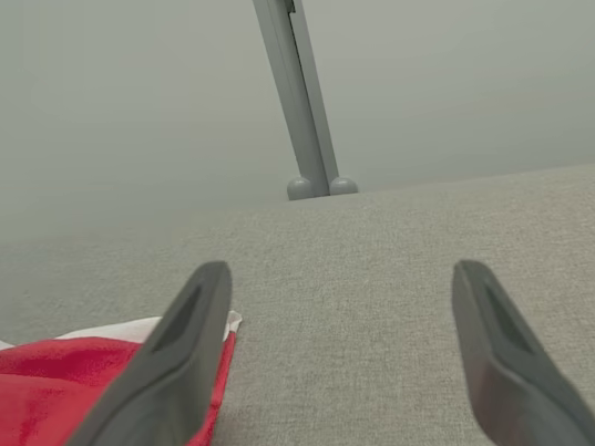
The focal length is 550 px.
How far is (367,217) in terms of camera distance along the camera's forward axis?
1.362 ft

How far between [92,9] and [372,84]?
372 mm

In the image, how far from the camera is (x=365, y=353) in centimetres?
28.5

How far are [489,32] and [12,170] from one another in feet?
2.382

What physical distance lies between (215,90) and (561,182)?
0.488 metres

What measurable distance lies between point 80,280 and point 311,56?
406mm

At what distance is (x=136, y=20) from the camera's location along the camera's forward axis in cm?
71.6

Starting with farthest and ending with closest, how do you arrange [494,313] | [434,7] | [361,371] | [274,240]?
[434,7]
[274,240]
[361,371]
[494,313]

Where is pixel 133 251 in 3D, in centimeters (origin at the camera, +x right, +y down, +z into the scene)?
(-13.4, 2.4, 45.7)

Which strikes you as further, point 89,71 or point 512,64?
point 89,71

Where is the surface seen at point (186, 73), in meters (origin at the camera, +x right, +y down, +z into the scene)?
(-0.148, -0.200, 0.743)

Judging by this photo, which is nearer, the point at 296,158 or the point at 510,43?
the point at 510,43

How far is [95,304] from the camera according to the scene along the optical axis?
39.1cm

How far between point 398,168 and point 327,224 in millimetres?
352

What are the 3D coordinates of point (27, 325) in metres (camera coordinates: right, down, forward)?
(-0.186, 0.071, 0.388)

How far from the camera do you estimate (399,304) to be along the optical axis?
0.312m

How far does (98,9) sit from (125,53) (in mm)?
61

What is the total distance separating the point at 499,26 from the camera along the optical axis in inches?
24.41

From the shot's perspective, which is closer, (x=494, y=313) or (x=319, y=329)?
(x=494, y=313)

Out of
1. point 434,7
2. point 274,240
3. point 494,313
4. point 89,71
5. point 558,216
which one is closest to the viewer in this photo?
point 494,313

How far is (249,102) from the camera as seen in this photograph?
29.50 inches

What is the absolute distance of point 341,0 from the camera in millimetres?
641

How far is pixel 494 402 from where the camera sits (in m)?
0.083
